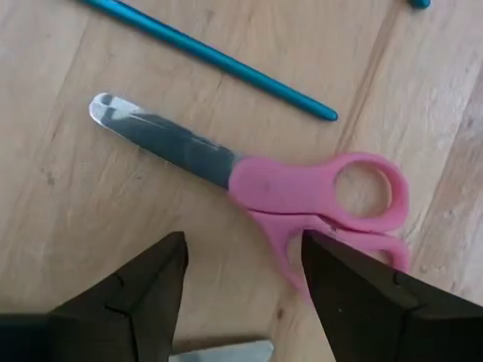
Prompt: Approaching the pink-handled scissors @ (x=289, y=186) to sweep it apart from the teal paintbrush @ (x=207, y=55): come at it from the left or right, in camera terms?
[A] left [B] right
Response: [A] left

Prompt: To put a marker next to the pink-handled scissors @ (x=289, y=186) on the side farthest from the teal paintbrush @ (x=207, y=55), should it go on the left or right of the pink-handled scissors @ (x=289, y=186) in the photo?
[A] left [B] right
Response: [B] right

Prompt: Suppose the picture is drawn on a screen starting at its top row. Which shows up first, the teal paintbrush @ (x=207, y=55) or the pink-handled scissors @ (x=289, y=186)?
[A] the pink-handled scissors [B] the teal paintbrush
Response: [B] the teal paintbrush

